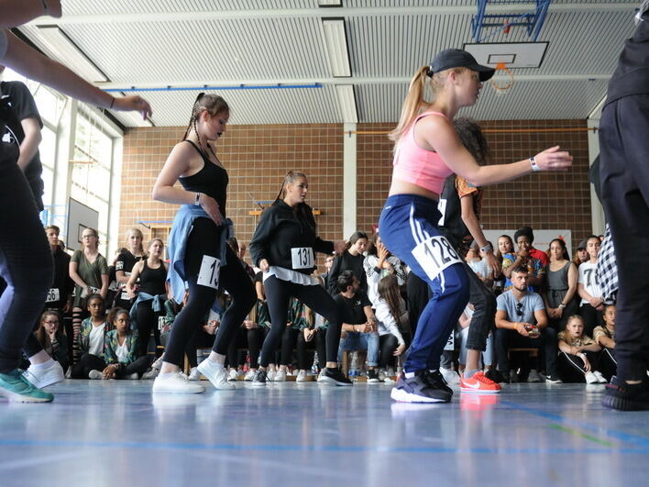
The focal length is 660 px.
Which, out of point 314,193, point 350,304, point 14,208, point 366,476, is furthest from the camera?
point 314,193

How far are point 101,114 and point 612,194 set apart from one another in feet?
42.4

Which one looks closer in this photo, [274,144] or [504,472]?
[504,472]

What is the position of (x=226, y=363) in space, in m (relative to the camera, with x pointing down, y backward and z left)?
(1.28, -7.03, 1.04)

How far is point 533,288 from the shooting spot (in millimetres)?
6969

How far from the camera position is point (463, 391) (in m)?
3.66

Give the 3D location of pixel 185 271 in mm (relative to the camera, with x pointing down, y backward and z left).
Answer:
(133, -3191, 671)

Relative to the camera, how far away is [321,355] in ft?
21.6

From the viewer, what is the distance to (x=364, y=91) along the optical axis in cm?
1268

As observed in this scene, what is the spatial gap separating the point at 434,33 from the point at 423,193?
330 inches

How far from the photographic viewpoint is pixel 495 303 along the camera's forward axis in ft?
12.4

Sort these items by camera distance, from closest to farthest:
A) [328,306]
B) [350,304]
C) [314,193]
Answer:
[328,306] → [350,304] → [314,193]

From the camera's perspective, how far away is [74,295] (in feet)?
24.4

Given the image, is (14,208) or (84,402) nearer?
(14,208)

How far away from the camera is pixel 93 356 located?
21.8ft

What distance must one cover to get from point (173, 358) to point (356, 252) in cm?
425

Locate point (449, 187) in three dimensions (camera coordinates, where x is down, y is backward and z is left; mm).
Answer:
(-341, -3994, -763)

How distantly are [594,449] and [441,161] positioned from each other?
168 centimetres

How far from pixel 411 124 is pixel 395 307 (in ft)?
13.7

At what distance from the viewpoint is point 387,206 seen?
2.76 metres

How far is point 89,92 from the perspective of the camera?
229cm

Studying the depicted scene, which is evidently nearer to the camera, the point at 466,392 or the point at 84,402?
the point at 84,402

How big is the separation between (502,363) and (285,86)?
7.73m
